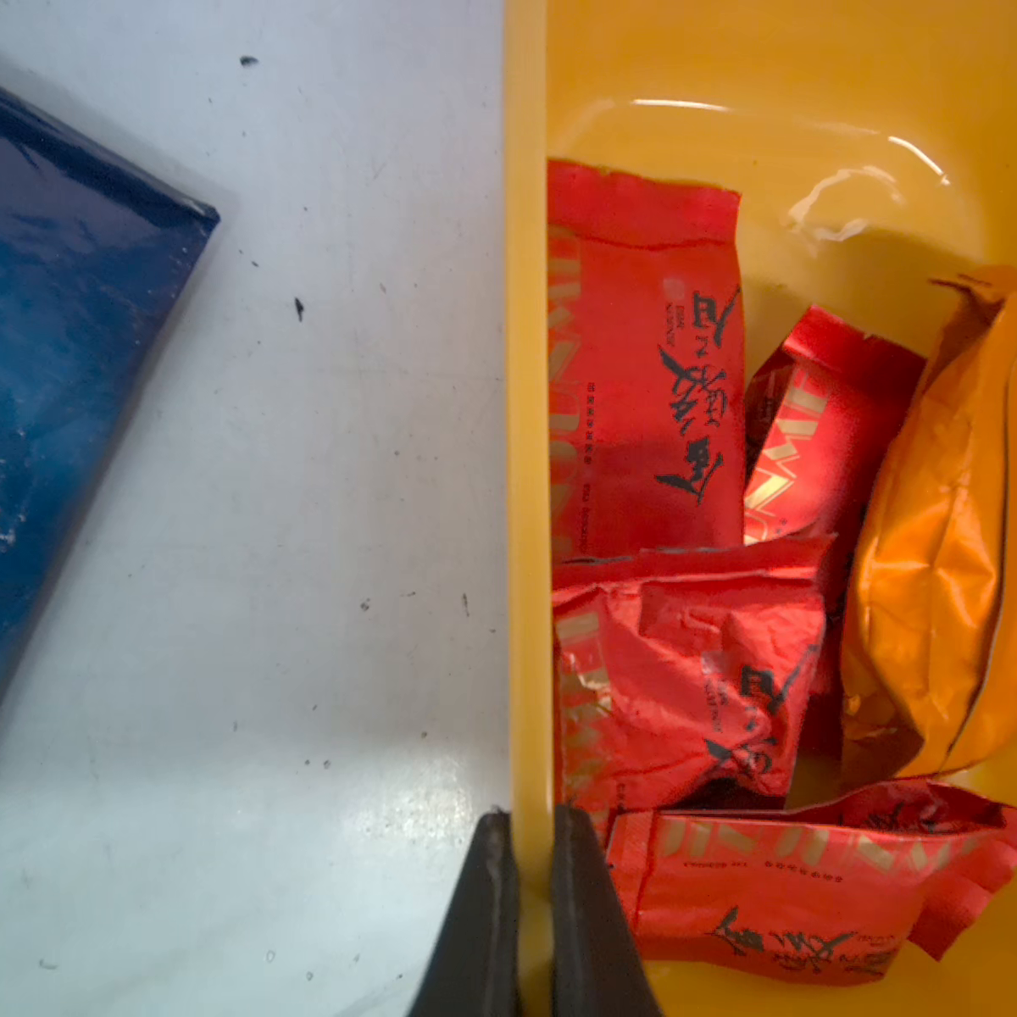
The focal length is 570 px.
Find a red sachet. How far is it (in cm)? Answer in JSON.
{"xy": [643, 319], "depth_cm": 13.1}
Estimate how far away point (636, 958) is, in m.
0.064
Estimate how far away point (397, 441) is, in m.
0.137
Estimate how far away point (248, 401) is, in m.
0.129
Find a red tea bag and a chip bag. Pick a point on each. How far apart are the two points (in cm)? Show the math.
Red tea bag: at (689, 637), depth ≈ 11.8 cm
Chip bag: at (971, 535), depth ≈ 12.6 cm
Gap across the image ≈ 6.8 cm
Depth gap = 12.6 - 11.8 = 0.8 cm
Straight-line distance = √(gap across the image² + depth gap²) = √(6.8² + 0.8²) = 6.8 cm
